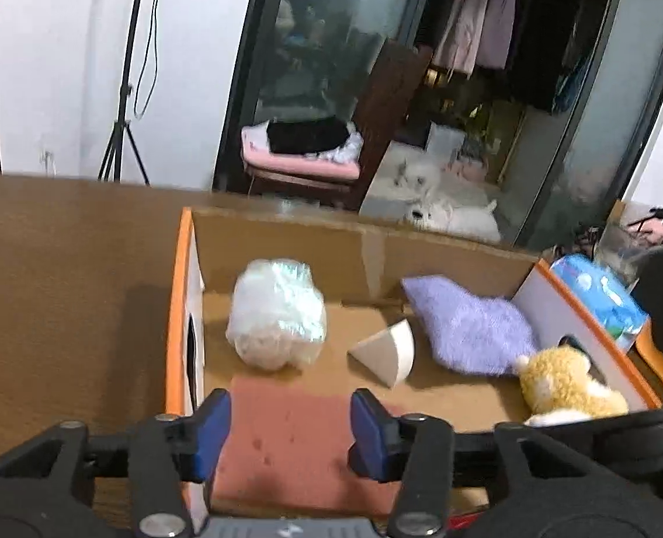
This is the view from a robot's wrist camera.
farther from camera (the yellow plush toy seen at (569,381) vs the purple fuzzy cloth seen at (469,325)) ... the purple fuzzy cloth
camera range to pixel (110,97) ... 56.5 inches
closer one (the blue tissue pack seen at (598,293), the open cardboard box seen at (283,235)) ... the open cardboard box
pixel (51,96) depth value ... 43.6 inches
lens-to-white foam wedge seen at (385,355) distance ... 11.4 inches
